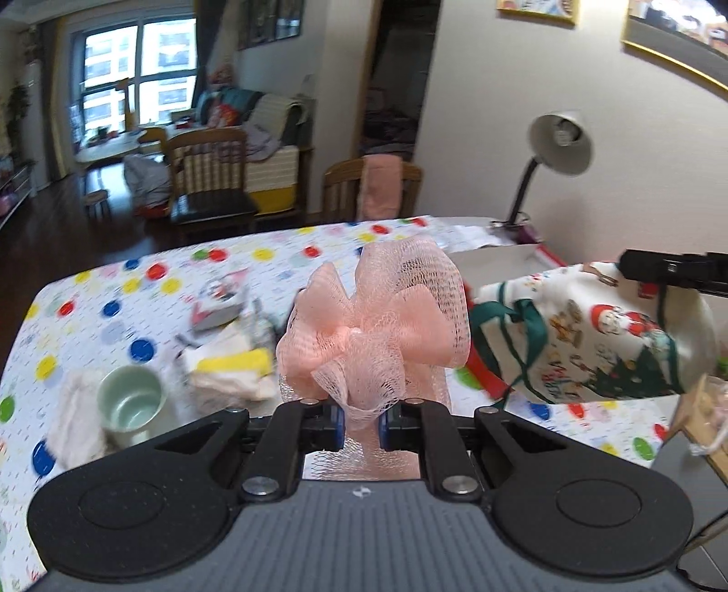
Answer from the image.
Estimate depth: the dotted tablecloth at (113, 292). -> 47.6 centimeters.
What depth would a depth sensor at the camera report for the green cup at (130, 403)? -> 30.6 centimeters.
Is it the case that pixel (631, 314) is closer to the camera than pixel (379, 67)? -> Yes.
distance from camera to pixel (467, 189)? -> 109.7 centimeters.
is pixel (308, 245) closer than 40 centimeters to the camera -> No.
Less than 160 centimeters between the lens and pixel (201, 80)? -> No.
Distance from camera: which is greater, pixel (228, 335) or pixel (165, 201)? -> Pixel (165, 201).
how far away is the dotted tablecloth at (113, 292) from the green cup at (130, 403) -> 27.3 centimeters.
